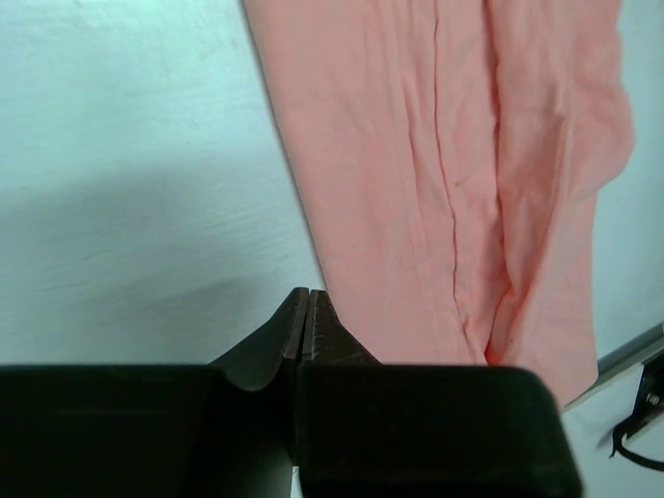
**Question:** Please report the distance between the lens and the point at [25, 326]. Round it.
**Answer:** 16 cm.

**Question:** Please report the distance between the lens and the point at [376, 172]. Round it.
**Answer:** 21 cm.

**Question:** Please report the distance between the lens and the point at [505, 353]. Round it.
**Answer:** 29 cm.

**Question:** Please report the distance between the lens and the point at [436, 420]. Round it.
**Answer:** 3 cm.

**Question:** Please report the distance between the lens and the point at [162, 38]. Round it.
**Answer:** 15 cm.

